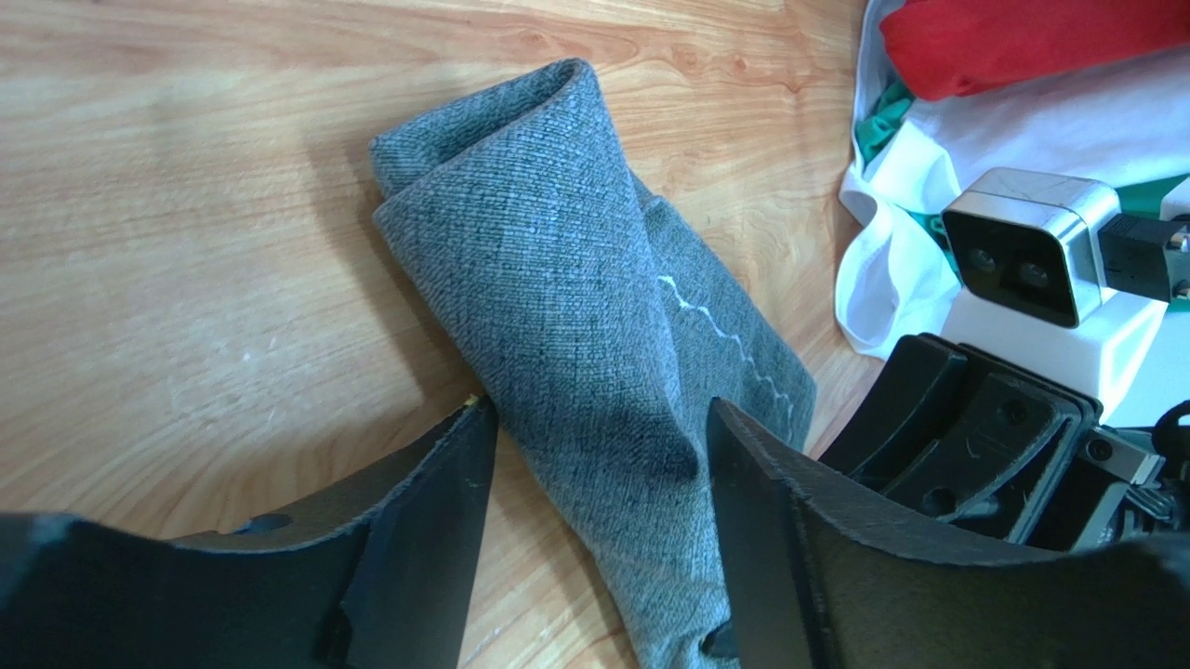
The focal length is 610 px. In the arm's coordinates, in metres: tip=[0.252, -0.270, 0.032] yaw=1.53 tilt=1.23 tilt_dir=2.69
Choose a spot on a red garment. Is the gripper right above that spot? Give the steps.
Red garment: pixel (969, 47)
Where the gripper would land: (600, 416)
Offset right in the picture ≈ 0.266 m
Offset up in the picture ≈ 0.226 m
Picture right, in the arm's axes = (cos(yaw), sin(yaw)) = (cos(1.53), sin(1.53)) = (0.041, 0.999)
Picture up, in the arm's axes = (-sin(yaw), cos(yaw)) = (-0.999, 0.041)
Move = offset right * picture right + offset up * picture up = 0.266 * (0.041, 0.999) + 0.226 * (-0.999, 0.041) = (-0.215, 0.275) m
Target = tip + move = (0.252, -0.270) + (-0.215, 0.275) = (0.037, 0.005) m
Length of the move = sqrt((-0.215)^2 + 0.275^2) = 0.349 m
Lined up (within 0.02 m)? 0.349 >= 0.02, so no
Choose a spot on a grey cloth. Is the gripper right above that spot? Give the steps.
Grey cloth: pixel (601, 319)
Where the gripper would land: (600, 416)
Offset right in the picture ≈ -0.016 m
Offset up in the picture ≈ 0.020 m
Picture right, in the arm's axes = (cos(yaw), sin(yaw)) = (cos(1.53), sin(1.53)) = (0.041, 0.999)
Picture up, in the arm's axes = (-sin(yaw), cos(yaw)) = (-0.999, 0.041)
Move = offset right * picture right + offset up * picture up = -0.016 * (0.041, 0.999) + 0.020 * (-0.999, 0.041) = (-0.021, -0.015) m
Target = tip + move = (0.252, -0.270) + (-0.021, -0.015) = (0.231, -0.285) m
Length of the move = sqrt((-0.021)^2 + (-0.015)^2) = 0.026 m
Lined up (within 0.02 m)? 0.026 >= 0.02, so no
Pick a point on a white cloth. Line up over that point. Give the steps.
White cloth: pixel (1092, 124)
Where the gripper would land: (600, 416)
Offset right in the picture ≈ 0.306 m
Offset up in the picture ≈ 0.177 m
Picture right, in the arm's axes = (cos(yaw), sin(yaw)) = (cos(1.53), sin(1.53)) = (0.041, 0.999)
Picture up, in the arm's axes = (-sin(yaw), cos(yaw)) = (-0.999, 0.041)
Move = offset right * picture right + offset up * picture up = 0.306 * (0.041, 0.999) + 0.177 * (-0.999, 0.041) = (-0.164, 0.313) m
Target = tip + move = (0.252, -0.270) + (-0.164, 0.313) = (0.088, 0.043) m
Length of the move = sqrt((-0.164)^2 + 0.313^2) = 0.353 m
Lined up already (within 0.02 m)? 0.353 >= 0.02, so no
